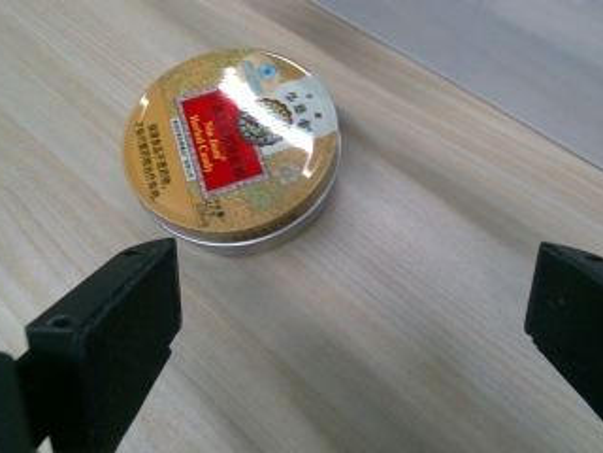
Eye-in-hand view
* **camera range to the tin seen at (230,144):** 0.130 m.
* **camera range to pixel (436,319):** 0.129 m.
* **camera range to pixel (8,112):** 0.169 m.
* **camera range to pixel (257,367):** 0.127 m.
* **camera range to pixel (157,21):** 0.184 m.
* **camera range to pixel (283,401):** 0.122 m.
